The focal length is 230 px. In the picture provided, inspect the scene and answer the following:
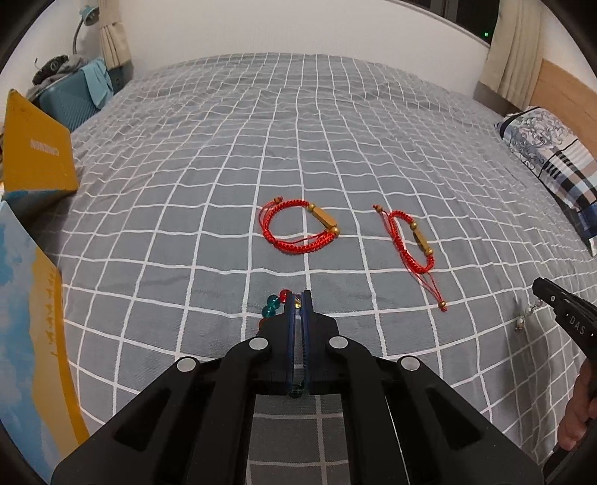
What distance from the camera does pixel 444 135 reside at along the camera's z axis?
1.519 feet

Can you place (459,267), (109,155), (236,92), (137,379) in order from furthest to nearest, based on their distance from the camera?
(236,92), (109,155), (459,267), (137,379)

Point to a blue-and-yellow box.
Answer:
(30, 336)

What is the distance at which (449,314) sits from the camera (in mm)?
161

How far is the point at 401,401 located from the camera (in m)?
0.056

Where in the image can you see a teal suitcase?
(75, 97)

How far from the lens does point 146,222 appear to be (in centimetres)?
20.0

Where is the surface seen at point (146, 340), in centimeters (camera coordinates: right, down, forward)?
(-11.0, 6.9, 13.1)

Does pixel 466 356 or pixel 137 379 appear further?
pixel 466 356

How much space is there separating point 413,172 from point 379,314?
24.0cm

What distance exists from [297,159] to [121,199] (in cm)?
24.3

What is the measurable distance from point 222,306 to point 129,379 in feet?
0.314

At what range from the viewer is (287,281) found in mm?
175

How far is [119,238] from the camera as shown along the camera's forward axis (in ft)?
0.610

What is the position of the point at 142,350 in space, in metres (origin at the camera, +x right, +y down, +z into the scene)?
(-0.112, 0.076, 0.126)

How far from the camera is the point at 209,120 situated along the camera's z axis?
1.309 ft

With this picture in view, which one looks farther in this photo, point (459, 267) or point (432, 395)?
point (459, 267)

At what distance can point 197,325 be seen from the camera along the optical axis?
0.482ft

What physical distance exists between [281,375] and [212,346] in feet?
0.308

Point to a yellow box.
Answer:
[34, 149]
